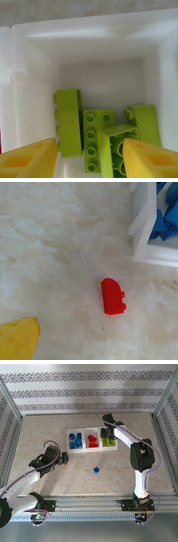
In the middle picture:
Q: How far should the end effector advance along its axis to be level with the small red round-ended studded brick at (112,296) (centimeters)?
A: 8.7 cm
